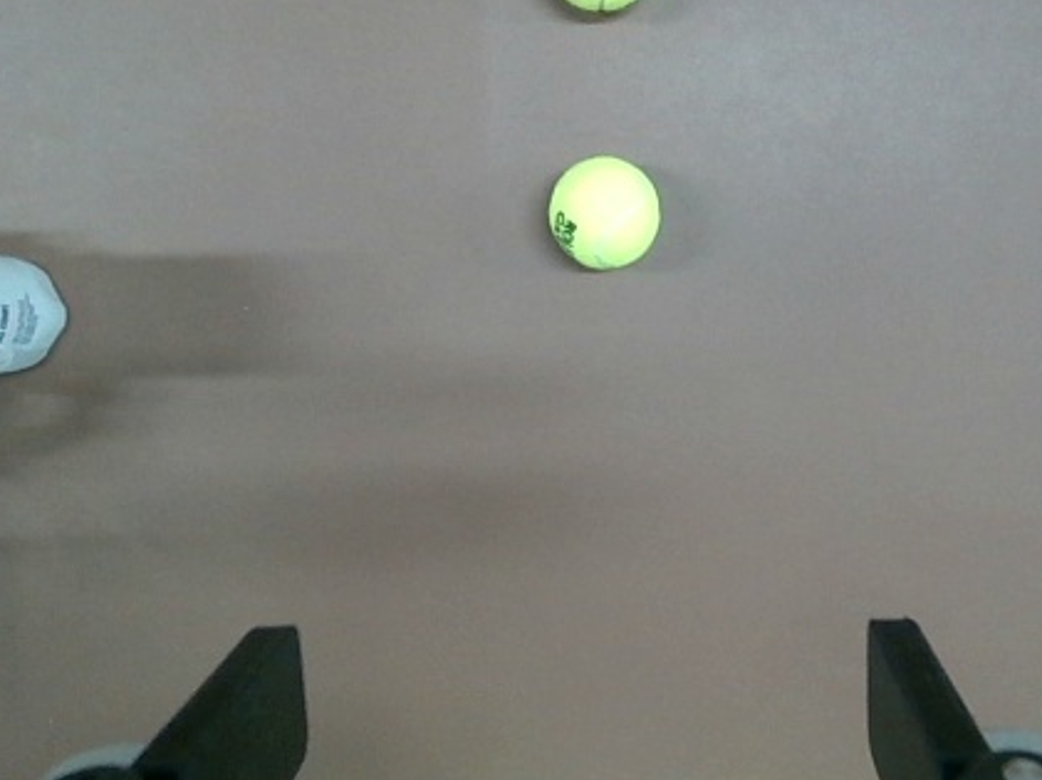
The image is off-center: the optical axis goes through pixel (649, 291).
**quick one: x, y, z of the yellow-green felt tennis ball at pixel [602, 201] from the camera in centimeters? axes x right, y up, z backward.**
[-2.7, 5.2, -56.0]

